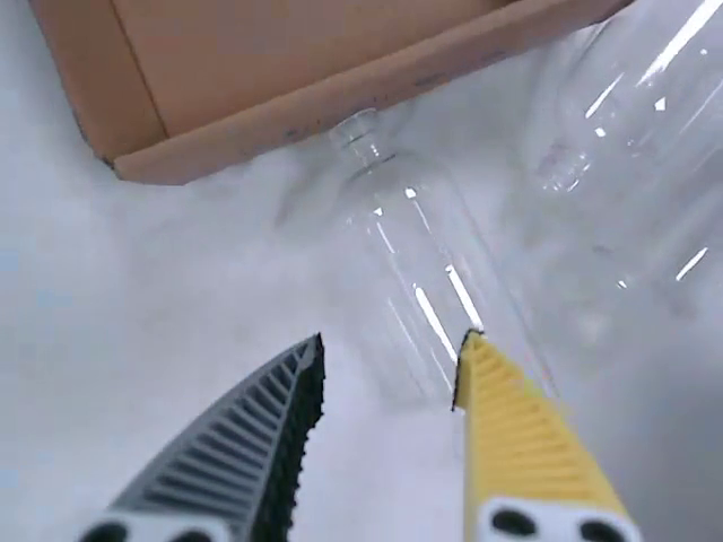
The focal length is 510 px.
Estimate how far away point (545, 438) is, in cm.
9.3
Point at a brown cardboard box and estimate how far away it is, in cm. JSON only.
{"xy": [184, 87], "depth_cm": 18.3}
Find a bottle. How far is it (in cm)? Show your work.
Location: (415, 276)
Edges: (340, 305), (480, 238)
Size in pixels = sqrt((480 - 340)^2 + (305 - 238)^2) = 155 px
Real size: about 5.8 cm
Distance = focal length * real size / size in pixels = 510 * 5.8 / 155 = 19.1 cm
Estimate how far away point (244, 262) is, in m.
0.19
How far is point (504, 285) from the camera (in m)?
0.19
